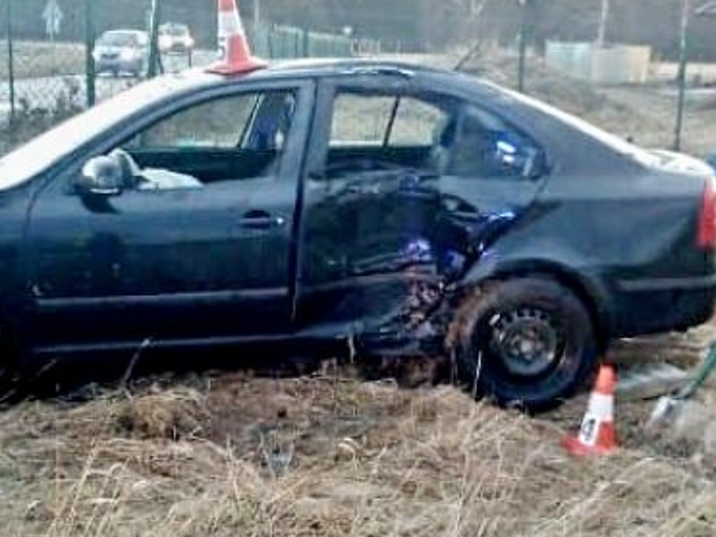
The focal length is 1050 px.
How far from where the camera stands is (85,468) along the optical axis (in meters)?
3.48

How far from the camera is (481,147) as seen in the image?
4836mm

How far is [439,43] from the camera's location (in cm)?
3905

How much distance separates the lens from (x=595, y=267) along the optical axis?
4800 mm

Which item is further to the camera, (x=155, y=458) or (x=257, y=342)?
(x=257, y=342)

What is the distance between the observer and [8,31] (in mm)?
12537

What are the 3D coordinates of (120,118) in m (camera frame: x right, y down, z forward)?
(-1.04, -0.66, 4.54)

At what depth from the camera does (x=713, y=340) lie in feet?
20.0

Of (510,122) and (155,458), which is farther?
(510,122)

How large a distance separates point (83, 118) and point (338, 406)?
182 centimetres

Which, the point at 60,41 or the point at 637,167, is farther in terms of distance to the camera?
the point at 60,41

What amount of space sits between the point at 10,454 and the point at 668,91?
35.8 m

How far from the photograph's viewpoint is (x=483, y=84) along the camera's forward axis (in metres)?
4.91

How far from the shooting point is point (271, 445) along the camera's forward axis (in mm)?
4118

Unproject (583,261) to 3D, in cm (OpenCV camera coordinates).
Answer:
(101, -3, 479)

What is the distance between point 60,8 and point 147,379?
10.1 meters

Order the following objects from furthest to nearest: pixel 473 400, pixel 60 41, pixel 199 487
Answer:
pixel 60 41, pixel 473 400, pixel 199 487

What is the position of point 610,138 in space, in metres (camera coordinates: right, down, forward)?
(1.18, -0.61, 5.01)

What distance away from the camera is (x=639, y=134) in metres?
21.1

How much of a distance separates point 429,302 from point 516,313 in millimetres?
394

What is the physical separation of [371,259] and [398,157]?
654 millimetres

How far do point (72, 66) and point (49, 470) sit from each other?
485 inches

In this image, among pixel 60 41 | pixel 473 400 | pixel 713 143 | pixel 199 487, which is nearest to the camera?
pixel 199 487
